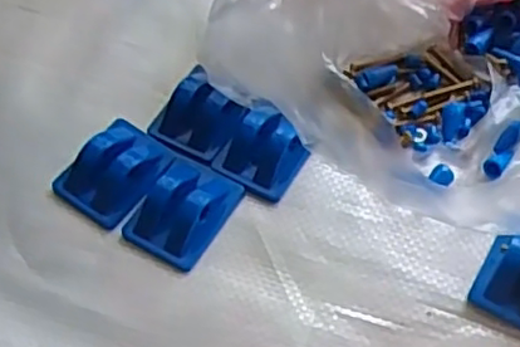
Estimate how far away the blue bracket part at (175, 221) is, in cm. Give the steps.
Edge pixels: (214, 171), (153, 256)
Physical span ≈ 4.3 cm
Span in pixels = √((214 − 153)² + (256 − 171)²) = 105 px
Focal length ≈ 750 px
Distance = focal length × physical span ÷ span in pixels = 750 × 4.3 ÷ 105 = 30.7 cm
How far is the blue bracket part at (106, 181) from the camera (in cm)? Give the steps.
Edge pixels: (143, 132), (80, 212)
Physical span ≈ 4.3 cm
Span in pixels = √((143 − 80)² + (212 − 132)²) = 102 px
Distance = focal length × physical span ÷ span in pixels = 750 × 4.3 ÷ 102 = 31.6 cm
